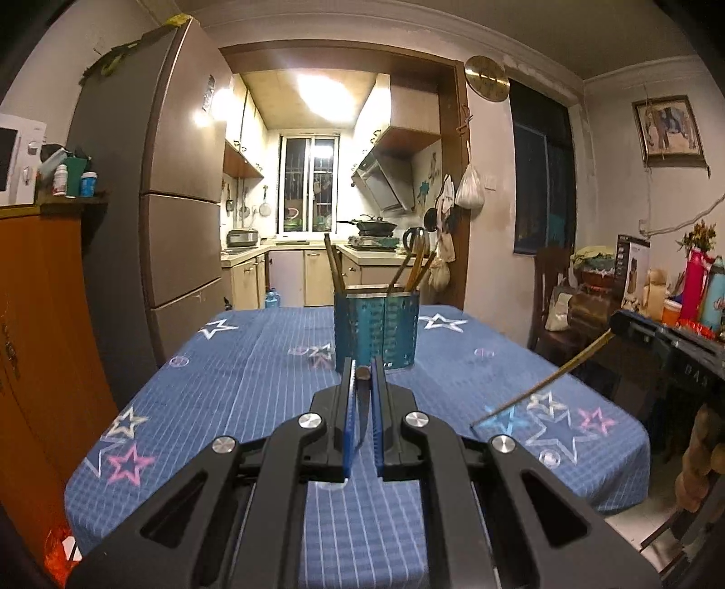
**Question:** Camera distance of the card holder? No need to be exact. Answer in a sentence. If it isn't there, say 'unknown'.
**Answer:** unknown

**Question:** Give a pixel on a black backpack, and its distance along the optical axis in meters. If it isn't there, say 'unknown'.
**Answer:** unknown

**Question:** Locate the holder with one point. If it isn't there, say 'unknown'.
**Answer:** [375, 333]

